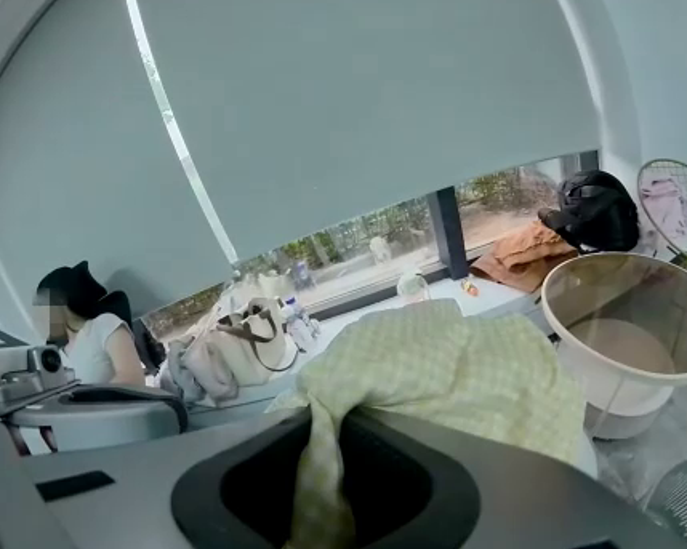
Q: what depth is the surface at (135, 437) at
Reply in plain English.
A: Maybe 0.090 m.
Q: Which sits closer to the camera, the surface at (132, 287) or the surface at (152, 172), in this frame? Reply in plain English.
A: The surface at (152, 172) is closer.
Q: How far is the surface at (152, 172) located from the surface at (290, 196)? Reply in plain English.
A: I get 0.549 m.
